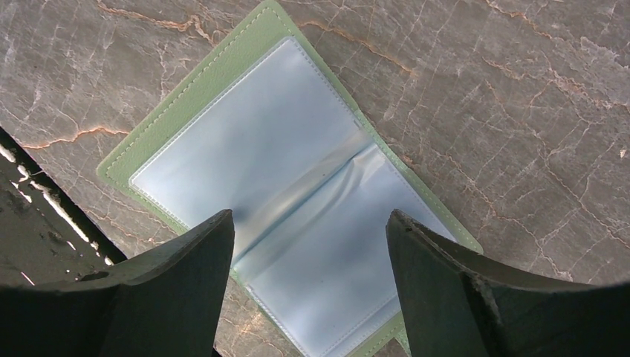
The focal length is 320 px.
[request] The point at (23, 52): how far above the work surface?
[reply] 0mm.
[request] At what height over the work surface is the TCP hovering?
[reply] 16mm.
